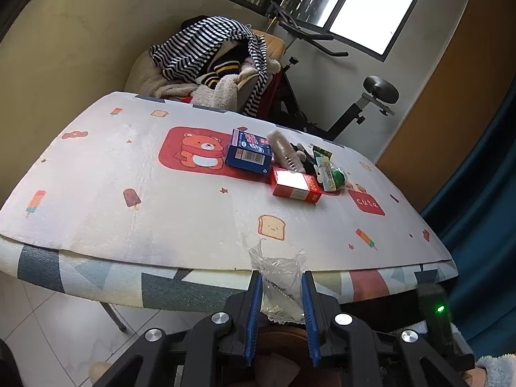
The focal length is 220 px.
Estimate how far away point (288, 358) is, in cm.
44.4
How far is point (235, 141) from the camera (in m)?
0.381
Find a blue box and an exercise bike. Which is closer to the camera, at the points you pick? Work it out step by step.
Blue box: at (248, 152), depth ≈ 37.8 cm
Exercise bike: at (345, 120), depth ≈ 110.1 cm
Comparison: 37.8 < 110.1
Closer: blue box
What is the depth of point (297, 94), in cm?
137.4
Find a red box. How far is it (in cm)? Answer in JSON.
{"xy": [295, 185], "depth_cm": 38.2}
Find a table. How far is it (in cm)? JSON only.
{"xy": [102, 196], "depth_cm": 22.8}
